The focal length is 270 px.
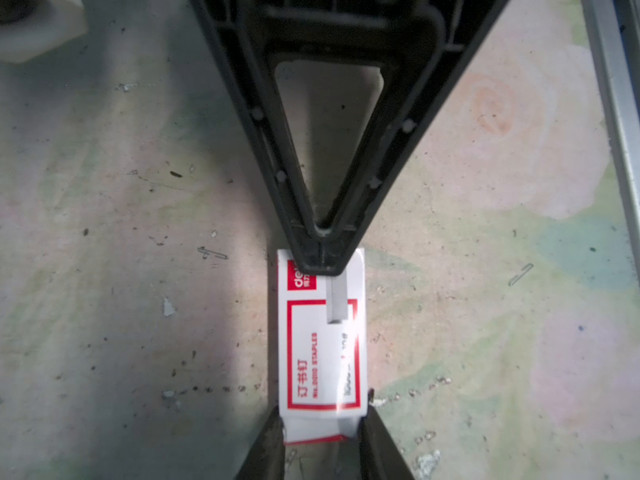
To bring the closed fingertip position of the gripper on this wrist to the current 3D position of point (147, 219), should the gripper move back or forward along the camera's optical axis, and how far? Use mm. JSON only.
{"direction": "forward", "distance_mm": 20}

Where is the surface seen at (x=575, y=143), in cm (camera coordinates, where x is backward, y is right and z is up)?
(-11.6, 10.7, 3.7)

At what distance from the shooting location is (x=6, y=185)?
113 mm

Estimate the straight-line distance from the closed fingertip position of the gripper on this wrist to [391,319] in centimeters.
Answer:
4.2

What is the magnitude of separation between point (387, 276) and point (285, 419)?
59 millimetres

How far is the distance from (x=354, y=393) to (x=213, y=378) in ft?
0.172

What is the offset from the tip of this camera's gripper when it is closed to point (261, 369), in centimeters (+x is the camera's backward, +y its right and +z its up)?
(-0.8, -2.2, 1.3)

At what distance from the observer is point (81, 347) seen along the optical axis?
0.327ft

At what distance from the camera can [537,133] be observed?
117mm

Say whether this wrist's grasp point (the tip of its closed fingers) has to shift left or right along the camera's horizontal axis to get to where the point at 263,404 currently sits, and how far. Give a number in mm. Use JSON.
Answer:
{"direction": "left", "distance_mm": 20}

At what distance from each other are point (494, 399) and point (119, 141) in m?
0.176

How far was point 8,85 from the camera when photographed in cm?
12.2

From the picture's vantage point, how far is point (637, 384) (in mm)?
96

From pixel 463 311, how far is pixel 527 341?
2.6cm

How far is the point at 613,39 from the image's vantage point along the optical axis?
4.94 inches

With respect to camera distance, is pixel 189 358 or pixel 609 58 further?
pixel 609 58

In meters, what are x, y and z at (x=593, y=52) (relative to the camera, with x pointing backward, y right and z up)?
(-0.125, 0.120, 0.076)

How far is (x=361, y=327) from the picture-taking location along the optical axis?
0.087 metres

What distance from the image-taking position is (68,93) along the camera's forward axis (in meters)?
0.121

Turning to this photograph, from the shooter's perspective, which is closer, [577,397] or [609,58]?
[577,397]

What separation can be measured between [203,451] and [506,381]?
11.4 cm

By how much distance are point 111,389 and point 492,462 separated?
14.2 cm

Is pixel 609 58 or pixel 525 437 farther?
pixel 609 58

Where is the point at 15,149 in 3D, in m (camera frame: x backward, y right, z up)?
(-0.116, -0.127, 0.035)

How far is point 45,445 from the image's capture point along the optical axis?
3.66 inches
